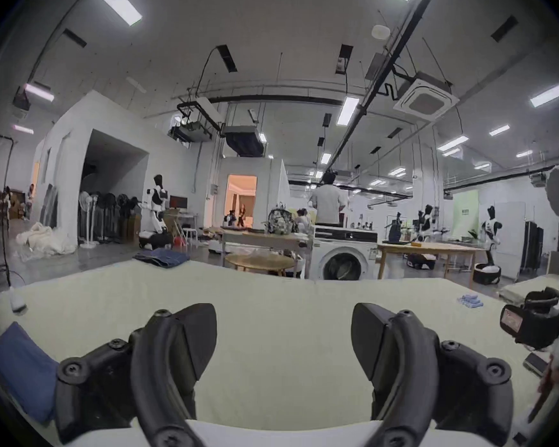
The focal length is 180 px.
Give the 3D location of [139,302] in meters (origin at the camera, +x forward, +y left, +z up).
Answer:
(0.447, 0.458, -0.257)

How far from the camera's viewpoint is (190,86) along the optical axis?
4562mm

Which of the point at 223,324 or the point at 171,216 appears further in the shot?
the point at 171,216

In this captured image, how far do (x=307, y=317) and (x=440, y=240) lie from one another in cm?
478.4

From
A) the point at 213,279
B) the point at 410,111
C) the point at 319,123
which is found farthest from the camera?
the point at 319,123

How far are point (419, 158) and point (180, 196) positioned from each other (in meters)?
8.910

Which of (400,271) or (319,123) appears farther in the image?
(319,123)

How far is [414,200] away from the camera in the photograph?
5871 millimetres

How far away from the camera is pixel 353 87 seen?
141.70 inches

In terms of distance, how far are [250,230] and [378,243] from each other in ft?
4.088

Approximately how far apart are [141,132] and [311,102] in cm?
442.5

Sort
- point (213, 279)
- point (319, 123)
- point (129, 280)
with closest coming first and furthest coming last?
point (129, 280)
point (213, 279)
point (319, 123)

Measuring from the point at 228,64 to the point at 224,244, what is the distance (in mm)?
5394

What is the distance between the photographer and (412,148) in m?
5.810

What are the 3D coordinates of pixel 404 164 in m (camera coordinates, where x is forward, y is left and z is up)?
(6.829, -5.708, 2.700)

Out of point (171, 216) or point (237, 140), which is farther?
point (237, 140)

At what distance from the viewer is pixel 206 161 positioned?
6.007 m

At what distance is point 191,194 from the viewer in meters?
6.013

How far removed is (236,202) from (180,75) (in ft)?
16.889

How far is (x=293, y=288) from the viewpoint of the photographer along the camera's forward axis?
2.797 ft

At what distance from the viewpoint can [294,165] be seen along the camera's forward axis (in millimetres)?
9281

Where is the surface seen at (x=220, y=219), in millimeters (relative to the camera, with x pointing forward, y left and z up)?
(6706, 2252, 132)

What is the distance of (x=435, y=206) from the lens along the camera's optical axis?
16.880 ft
